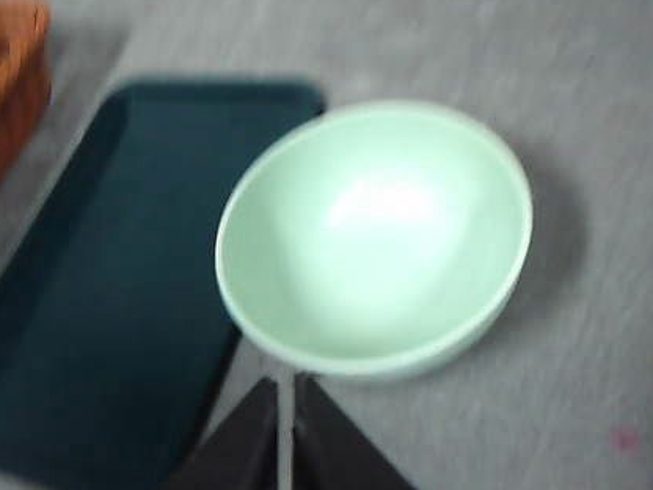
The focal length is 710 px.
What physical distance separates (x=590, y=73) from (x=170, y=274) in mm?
251

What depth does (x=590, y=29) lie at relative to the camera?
40.5 centimetres

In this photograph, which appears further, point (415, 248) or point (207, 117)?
point (207, 117)

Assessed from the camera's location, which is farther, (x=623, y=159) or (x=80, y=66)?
(x=80, y=66)

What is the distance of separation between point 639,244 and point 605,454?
98 millimetres

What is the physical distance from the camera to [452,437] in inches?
11.97

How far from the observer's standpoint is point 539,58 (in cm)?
40.4

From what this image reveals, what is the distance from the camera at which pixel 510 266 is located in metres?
0.284

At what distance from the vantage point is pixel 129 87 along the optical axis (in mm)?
479

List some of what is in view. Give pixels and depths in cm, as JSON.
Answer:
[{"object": "green bowl", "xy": [375, 237], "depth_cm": 37.1}]

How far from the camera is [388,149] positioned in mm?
353

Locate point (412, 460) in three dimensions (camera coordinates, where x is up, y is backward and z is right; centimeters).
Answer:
(-9.0, -30.3, 3.6)

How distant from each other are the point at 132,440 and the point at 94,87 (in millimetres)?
275

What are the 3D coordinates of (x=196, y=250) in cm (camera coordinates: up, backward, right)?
(-0.3, -39.0, -7.2)

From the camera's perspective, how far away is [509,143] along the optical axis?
1.244 ft

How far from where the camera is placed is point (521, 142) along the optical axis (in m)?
0.378

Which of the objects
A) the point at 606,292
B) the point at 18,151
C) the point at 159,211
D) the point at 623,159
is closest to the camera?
the point at 606,292

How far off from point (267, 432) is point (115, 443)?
261 mm
